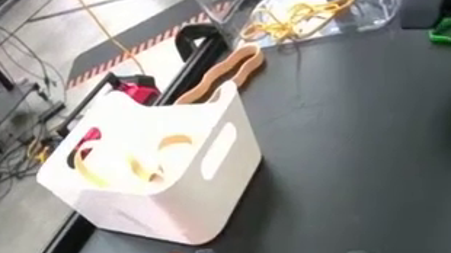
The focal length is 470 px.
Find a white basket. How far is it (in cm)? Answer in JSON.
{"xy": [178, 208], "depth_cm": 38.4}
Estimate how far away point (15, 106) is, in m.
3.19
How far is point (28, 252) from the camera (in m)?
2.11
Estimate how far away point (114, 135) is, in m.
0.53
